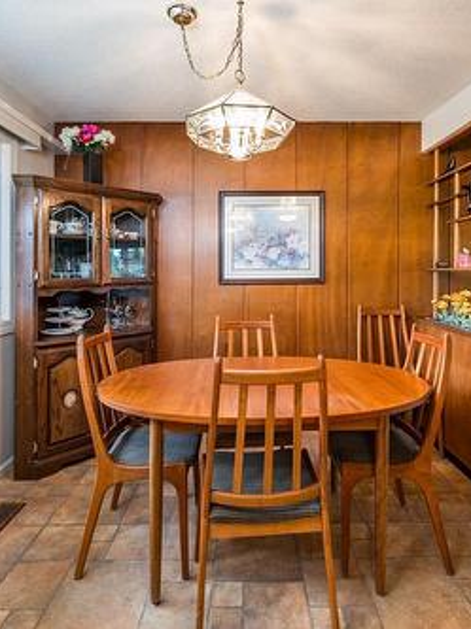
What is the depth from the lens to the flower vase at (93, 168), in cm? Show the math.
Edges: (93, 152), (93, 183)
Real size across the line of sight ~ 22.7 cm
Size in the image = 183 - 152 = 31 px
Focal length ~ 500 px
Depth = focal length * real size / size in the image = 500 * 22.7 / 31 = 366.1 cm
